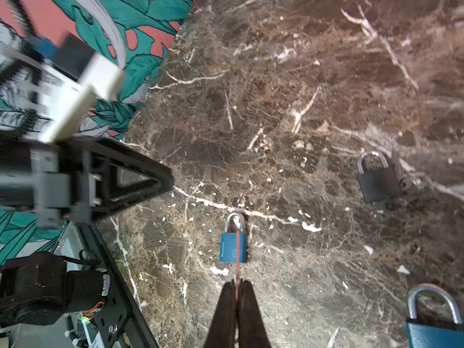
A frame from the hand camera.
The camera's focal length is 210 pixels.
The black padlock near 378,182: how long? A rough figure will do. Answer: About 5 centimeters.
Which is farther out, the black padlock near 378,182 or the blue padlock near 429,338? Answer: The black padlock.
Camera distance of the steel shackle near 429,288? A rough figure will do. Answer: About 16 centimeters.
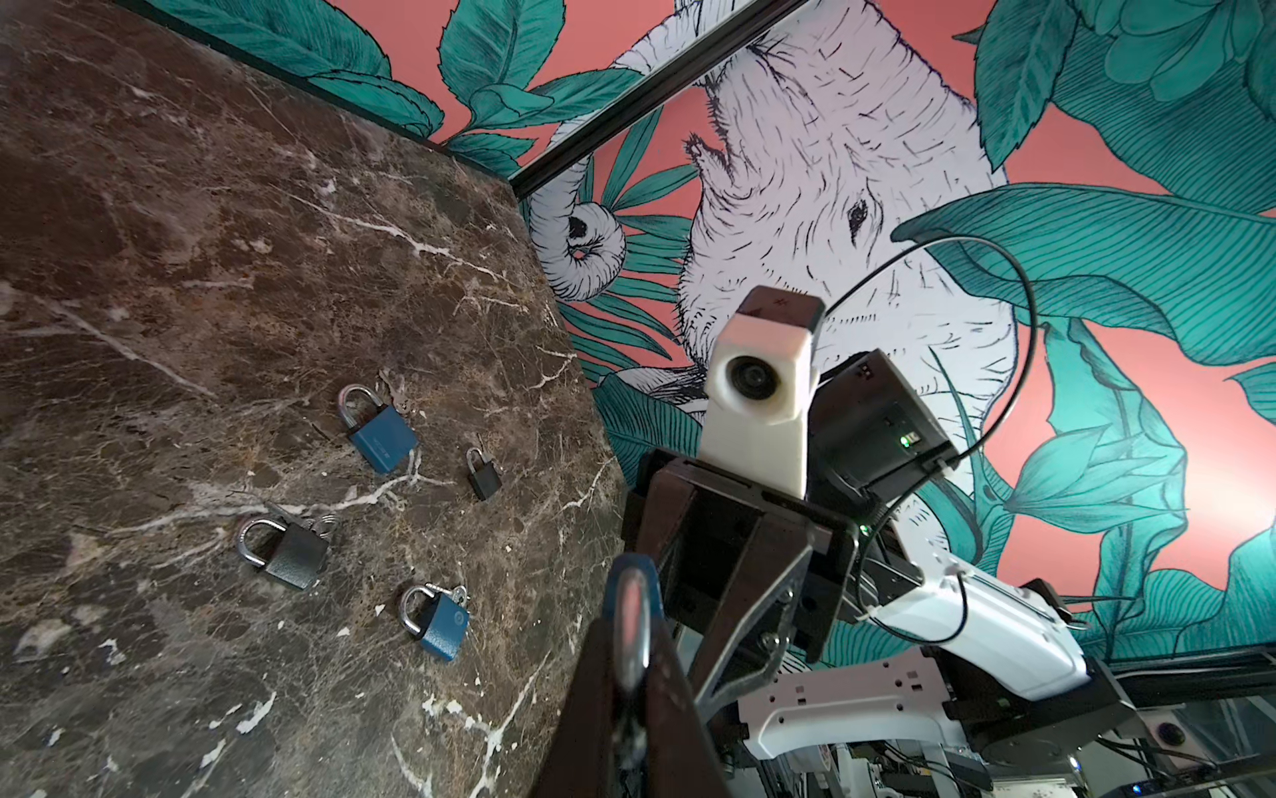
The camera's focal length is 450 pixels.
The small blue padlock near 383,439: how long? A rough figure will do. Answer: About 7 centimeters.
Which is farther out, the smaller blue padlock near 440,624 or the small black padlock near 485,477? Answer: The small black padlock.
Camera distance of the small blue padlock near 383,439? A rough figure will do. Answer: About 37 centimeters.
